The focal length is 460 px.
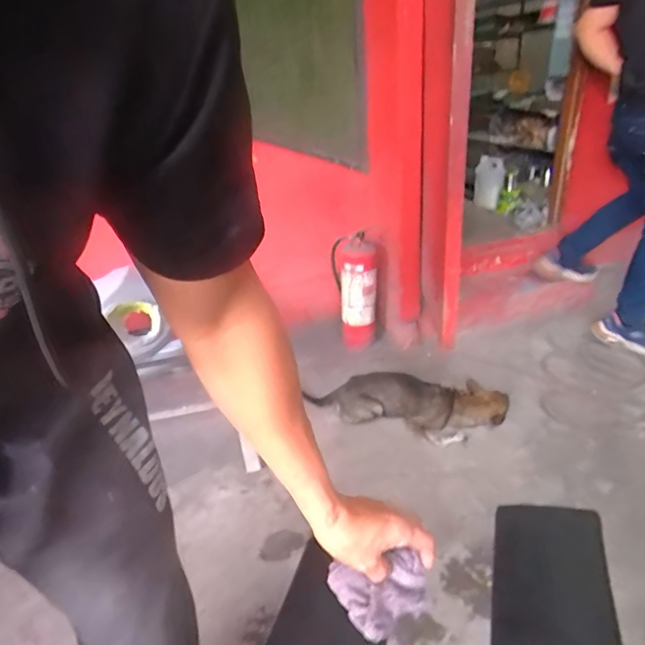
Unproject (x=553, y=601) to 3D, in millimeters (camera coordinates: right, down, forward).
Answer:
(253, 305, 509)

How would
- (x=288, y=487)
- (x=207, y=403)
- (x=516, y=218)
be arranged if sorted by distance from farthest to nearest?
1. (x=516, y=218)
2. (x=207, y=403)
3. (x=288, y=487)

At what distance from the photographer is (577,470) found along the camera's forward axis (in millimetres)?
1302

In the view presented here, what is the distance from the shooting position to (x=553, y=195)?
2310mm

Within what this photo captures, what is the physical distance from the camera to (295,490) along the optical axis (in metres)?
0.461

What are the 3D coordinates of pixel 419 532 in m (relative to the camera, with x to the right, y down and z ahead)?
(0.107, 0.231, 0.512)

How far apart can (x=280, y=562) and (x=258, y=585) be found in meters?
0.069

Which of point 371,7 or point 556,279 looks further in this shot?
point 556,279

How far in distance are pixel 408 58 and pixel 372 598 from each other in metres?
1.441

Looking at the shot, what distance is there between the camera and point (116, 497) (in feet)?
1.555

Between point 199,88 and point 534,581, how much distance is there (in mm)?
590

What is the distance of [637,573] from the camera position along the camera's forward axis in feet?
3.921

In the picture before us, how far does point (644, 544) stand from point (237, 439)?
1.133 meters

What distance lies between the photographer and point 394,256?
1760 millimetres

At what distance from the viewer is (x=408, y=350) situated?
1.856m

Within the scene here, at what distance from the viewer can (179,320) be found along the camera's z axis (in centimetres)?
37.7

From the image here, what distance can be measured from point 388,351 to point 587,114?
4.265 ft

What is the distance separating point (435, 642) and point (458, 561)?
19.0 cm

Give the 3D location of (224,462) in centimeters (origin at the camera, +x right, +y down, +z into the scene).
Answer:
(-28.1, 40.1, 133.1)

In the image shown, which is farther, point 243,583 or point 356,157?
point 356,157

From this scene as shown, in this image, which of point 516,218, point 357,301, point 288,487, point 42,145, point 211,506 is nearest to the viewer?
point 42,145

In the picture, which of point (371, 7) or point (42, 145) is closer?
point (42, 145)

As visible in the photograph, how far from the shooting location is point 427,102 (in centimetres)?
144.9
